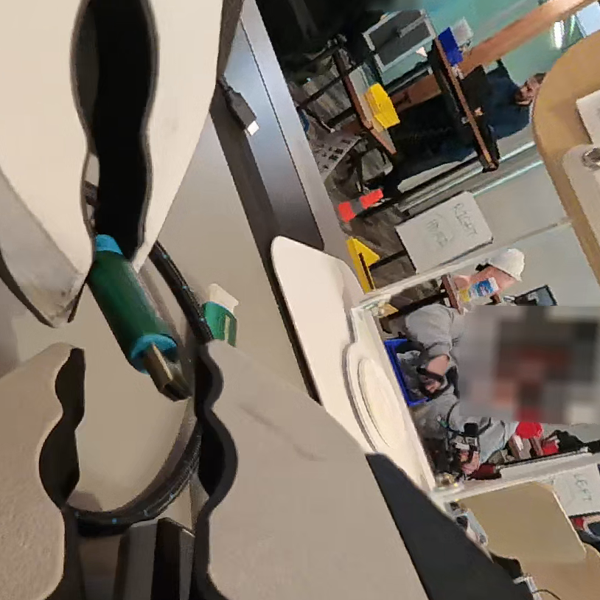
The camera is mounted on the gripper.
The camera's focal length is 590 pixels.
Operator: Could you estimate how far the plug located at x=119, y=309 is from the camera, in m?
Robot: 0.122 metres.
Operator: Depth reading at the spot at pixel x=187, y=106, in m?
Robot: 0.138 metres.
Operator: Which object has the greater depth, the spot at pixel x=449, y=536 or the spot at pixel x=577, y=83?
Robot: The spot at pixel x=577, y=83.
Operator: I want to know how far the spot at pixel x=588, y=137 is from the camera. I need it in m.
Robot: 0.426 metres.
